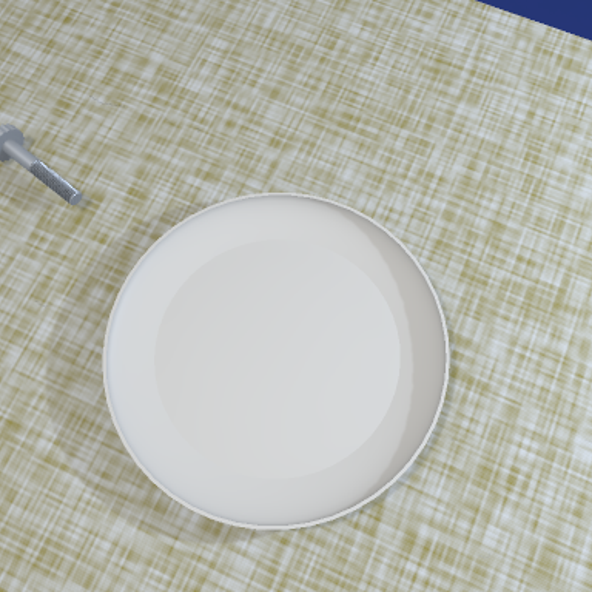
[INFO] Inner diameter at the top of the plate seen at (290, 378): 15cm
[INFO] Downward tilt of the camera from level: 71 degrees
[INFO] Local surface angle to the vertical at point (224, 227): 69 degrees
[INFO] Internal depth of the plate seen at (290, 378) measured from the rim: 1cm
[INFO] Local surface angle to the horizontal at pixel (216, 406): 0 degrees
